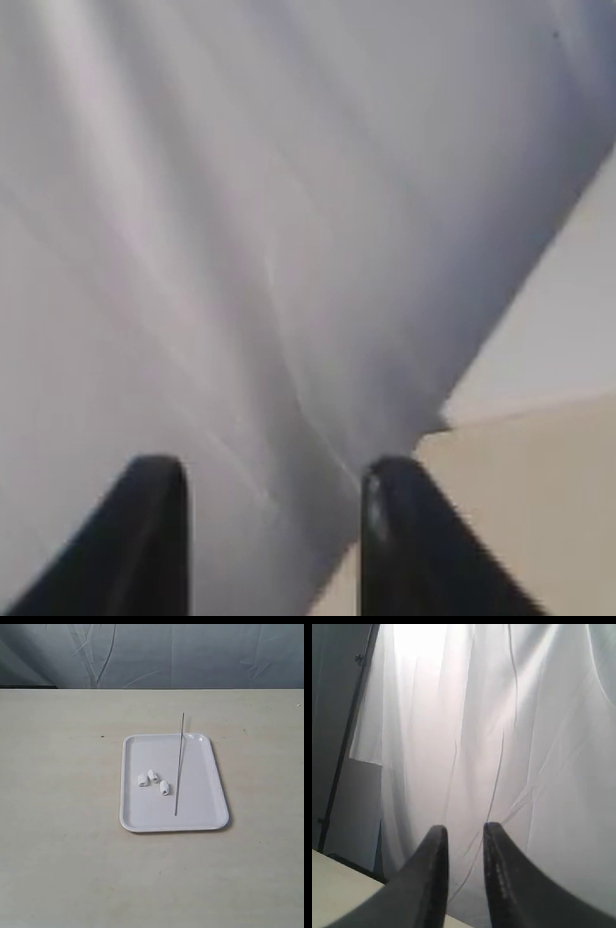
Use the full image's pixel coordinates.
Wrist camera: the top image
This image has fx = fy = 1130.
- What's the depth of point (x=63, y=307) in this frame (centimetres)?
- 100.2 centimetres.
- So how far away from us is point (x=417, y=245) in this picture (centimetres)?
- 138.1 centimetres.
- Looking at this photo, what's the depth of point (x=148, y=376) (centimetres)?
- 106.2 centimetres.
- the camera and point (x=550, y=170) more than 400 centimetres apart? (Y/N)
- N.
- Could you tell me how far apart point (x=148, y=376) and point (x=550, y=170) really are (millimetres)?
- 789 millimetres.
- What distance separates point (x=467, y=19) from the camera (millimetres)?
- 1524 millimetres.
